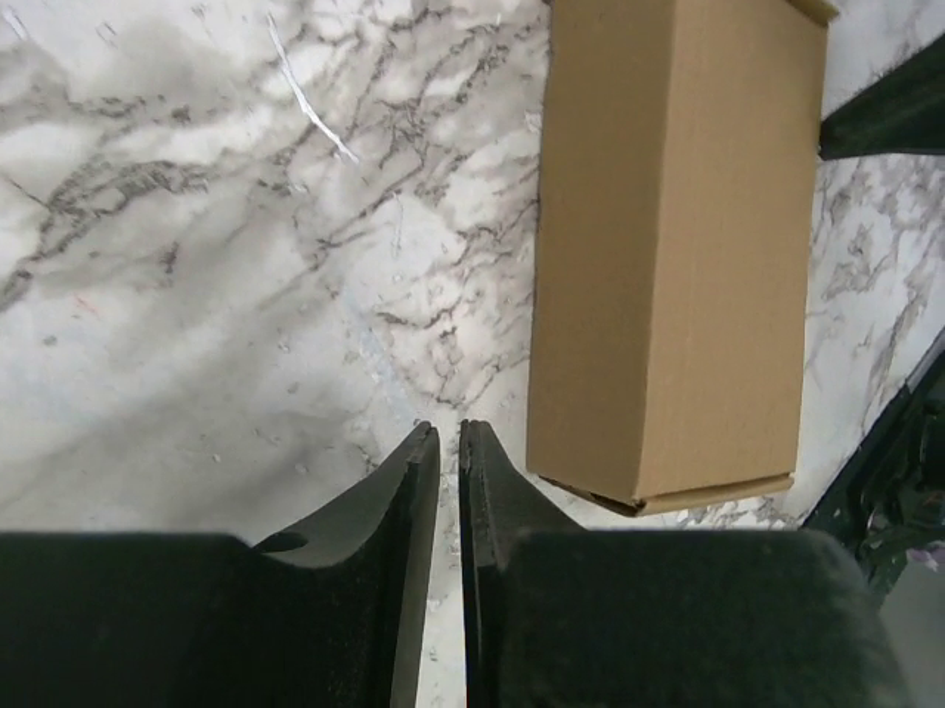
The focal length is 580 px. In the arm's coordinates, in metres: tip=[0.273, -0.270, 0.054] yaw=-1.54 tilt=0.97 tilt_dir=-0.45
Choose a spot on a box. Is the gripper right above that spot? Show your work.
Box: at (684, 102)
Spot straight below the gripper: (381, 414)
Gap right in the picture ~ 0.074 m
Gap up in the picture ~ 0.095 m
Picture right, in the arm's axes = (cos(yaw), sin(yaw)) = (cos(-1.54), sin(-1.54)) = (0.031, -1.000)
Picture up, in the arm's axes = (-sin(yaw), cos(yaw)) = (1.000, 0.031)
Move = gap right * picture right + gap up * picture up = 0.074 * (0.031, -1.000) + 0.095 * (1.000, 0.031) = (0.097, -0.071) m
New position = tip + move = (0.273, -0.270) + (0.097, -0.071) = (0.370, -0.341) m
Distance to move = sqrt(0.097**2 + (-0.071)**2) = 0.120 m
Lined up (within 0.02 m)? 0.120 >= 0.02, so no
